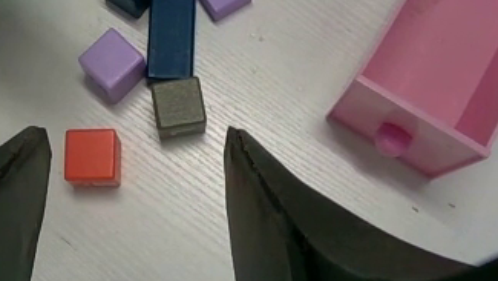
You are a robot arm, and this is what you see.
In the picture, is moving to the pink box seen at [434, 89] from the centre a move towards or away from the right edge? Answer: towards
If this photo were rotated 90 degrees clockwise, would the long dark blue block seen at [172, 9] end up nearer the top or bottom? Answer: top
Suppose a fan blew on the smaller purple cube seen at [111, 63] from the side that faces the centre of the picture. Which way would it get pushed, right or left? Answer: left
